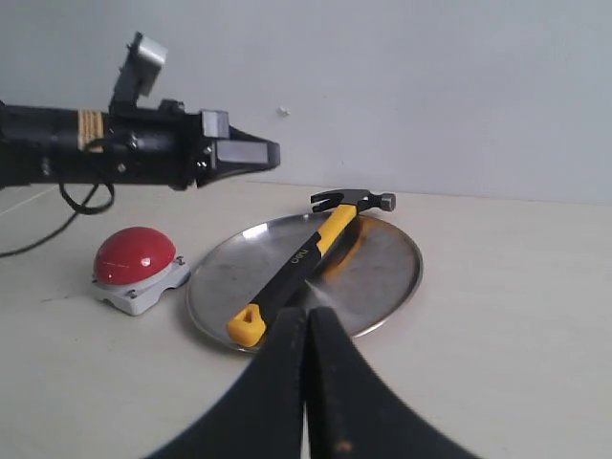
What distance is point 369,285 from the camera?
50.6 centimetres

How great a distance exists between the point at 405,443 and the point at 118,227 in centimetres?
75.9

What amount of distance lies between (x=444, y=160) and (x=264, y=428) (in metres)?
0.62

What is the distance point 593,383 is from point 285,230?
386mm

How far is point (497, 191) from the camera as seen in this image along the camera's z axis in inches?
24.90

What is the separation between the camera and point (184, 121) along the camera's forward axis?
15.10 inches

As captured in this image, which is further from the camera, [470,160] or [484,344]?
[470,160]

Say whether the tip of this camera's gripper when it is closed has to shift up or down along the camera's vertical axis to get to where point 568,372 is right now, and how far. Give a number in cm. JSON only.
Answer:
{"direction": "down", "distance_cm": 9.2}

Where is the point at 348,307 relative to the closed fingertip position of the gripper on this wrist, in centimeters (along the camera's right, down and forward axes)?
(4.5, 6.5, 35.8)

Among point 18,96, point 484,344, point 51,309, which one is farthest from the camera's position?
point 18,96

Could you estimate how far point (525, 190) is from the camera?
61.3cm

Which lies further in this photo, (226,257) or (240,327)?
(226,257)

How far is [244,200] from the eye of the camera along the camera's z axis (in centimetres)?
76.9

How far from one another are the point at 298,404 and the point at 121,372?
434mm

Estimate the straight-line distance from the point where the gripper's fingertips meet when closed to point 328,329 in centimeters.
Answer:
2.0

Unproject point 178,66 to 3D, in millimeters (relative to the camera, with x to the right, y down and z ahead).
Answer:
(-211, -244, 794)

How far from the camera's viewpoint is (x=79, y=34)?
0.87 meters

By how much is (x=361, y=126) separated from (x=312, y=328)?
1.983 ft

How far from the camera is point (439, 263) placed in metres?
0.53

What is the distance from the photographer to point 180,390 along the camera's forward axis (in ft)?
1.38

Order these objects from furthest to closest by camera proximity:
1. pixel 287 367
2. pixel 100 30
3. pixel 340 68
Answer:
pixel 100 30 > pixel 340 68 > pixel 287 367

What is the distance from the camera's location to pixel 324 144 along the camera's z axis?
731 millimetres

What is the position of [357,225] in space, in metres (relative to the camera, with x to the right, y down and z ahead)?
(0.068, 0.017, 0.608)

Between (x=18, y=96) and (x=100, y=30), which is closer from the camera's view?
(x=100, y=30)

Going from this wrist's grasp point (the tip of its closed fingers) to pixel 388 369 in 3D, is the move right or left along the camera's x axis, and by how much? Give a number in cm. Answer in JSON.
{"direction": "right", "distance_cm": 7.2}

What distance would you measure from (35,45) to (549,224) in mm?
966

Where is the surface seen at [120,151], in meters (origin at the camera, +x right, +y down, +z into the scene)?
(-0.139, -0.046, 0.360)
